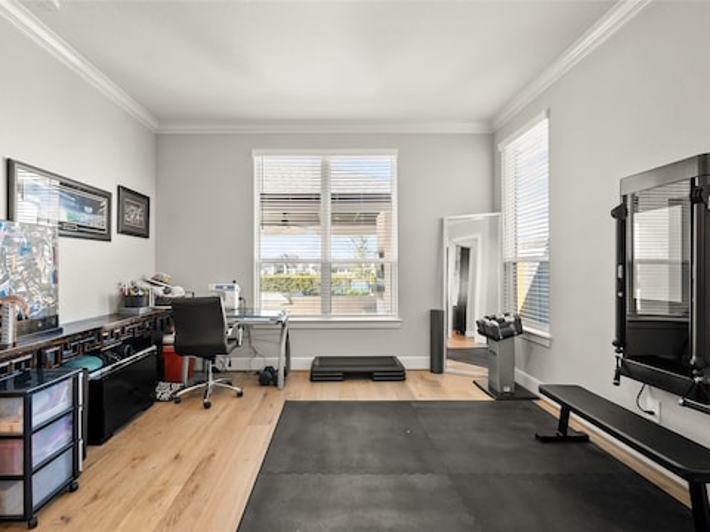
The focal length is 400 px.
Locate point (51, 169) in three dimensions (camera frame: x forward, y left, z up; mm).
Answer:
(3015, 2362, 750)

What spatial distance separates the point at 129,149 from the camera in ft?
13.8

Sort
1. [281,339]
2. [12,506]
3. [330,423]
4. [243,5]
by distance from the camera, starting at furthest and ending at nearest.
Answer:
[281,339]
[330,423]
[243,5]
[12,506]

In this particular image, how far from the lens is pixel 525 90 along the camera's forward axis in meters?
4.05

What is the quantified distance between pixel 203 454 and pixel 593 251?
3.23 meters

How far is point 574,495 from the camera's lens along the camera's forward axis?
2288 mm

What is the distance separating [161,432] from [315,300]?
92.3 inches

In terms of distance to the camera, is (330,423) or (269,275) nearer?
(330,423)

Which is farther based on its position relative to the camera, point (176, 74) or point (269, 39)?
point (176, 74)

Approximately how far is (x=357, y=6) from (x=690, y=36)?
6.43 ft

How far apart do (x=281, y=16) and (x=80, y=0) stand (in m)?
1.32

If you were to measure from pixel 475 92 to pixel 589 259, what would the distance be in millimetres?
2031

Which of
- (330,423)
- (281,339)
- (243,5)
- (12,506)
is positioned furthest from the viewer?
(281,339)

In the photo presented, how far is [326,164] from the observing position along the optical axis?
500cm

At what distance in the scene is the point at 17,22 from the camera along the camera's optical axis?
8.65 ft

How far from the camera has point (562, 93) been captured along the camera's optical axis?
3559mm

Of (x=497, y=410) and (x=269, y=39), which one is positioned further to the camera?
(x=497, y=410)

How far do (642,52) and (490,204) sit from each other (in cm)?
247

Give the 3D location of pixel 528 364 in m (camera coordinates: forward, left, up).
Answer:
(4.14, -1.75, -1.00)

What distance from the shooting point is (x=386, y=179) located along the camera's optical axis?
5045mm

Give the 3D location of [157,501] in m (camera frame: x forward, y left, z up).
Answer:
(2.17, 1.10, -1.30)

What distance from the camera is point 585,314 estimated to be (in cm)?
325

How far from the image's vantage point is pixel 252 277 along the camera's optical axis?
4.91 meters
